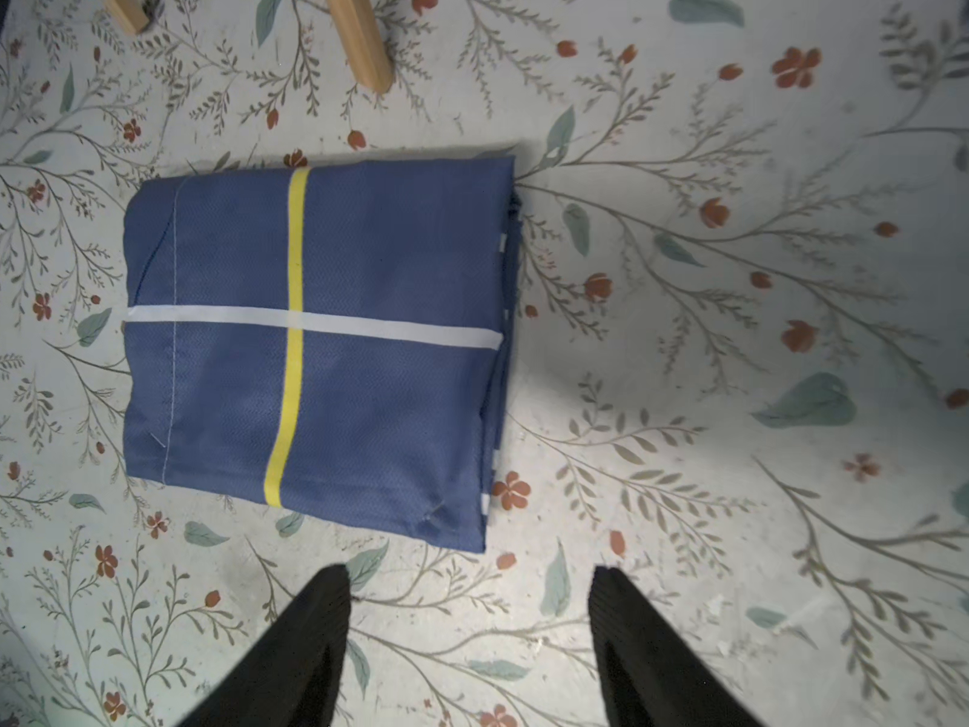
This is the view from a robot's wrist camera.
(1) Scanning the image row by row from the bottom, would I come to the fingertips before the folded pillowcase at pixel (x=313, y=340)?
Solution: yes
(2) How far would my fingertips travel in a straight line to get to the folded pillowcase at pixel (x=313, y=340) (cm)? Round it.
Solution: 14
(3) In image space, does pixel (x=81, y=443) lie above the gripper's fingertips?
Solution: yes
